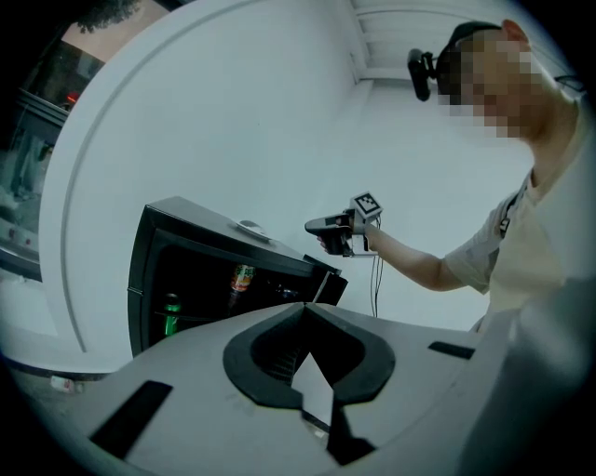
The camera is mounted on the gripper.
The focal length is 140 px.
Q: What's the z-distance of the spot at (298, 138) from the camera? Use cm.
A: 66.1
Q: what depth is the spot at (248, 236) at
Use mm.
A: 295
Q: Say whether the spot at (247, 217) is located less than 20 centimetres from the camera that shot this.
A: No.
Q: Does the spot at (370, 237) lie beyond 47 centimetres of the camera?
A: No.
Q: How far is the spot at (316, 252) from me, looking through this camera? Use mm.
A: 738
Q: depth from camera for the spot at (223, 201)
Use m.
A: 0.502
